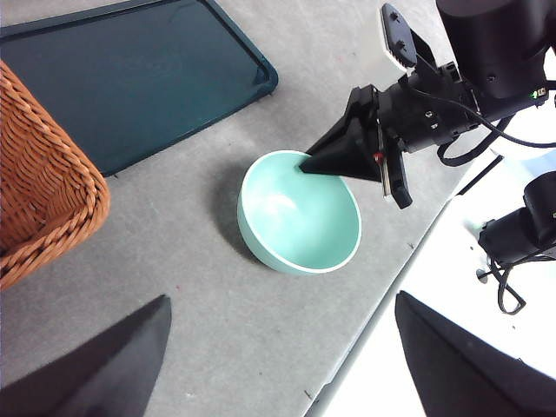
Please identify which of the surface at (367, 283) and the surface at (422, 354) is nearest the camera. Answer in a sentence.
The nearer one is the surface at (422, 354).
More than 10 centimeters between the camera and the surface at (9, 270)? Reply YES or NO.
YES.
how far away is the surface at (181, 237) from the camera in this shot
Answer in a sentence.
I'd estimate 34.3 centimeters.
Tell me the distance from the camera to the surface at (6, 130). Tell me briefly.
Maybe 27.8 centimeters.
